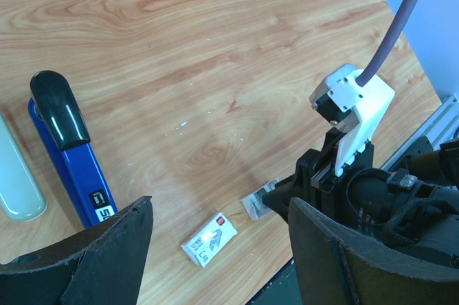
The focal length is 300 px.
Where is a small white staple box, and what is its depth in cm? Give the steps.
Pixel: (207, 240)
Edge pixels: (190, 258), (229, 221)
Size in the image = √((229 − 190)² + (258 − 221)²) = 54 px
Real size ≈ 5.6 cm
Depth = focal length × real size / size in the image = 300 × 5.6 / 54 = 31.1 cm
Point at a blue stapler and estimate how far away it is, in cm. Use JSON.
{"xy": [53, 109], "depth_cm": 22.6}
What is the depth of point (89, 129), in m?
0.297
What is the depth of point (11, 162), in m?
0.222
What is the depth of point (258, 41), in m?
0.432
